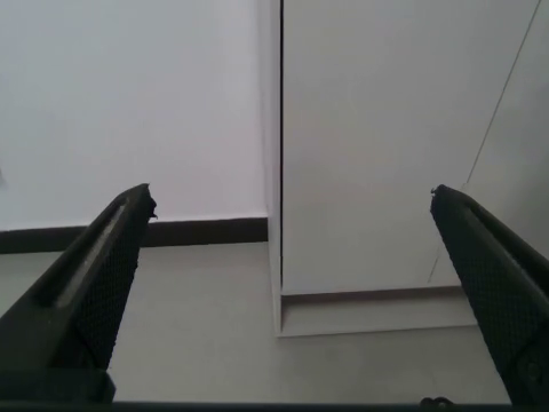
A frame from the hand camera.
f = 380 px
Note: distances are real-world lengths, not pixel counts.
What's the length of the vector from the spot at pixel (5, 152) to the spot at pixel (267, 395)?

approx 60.5 centimeters

depth check: the spot at pixel (5, 152) vs the spot at pixel (389, 237), which is farther

The spot at pixel (5, 152).

The spot at pixel (176, 81) further away than the spot at pixel (50, 325)?

Yes

Please report the distance between the lens and the spot at pixel (213, 387).

It's 57.9 centimeters away.

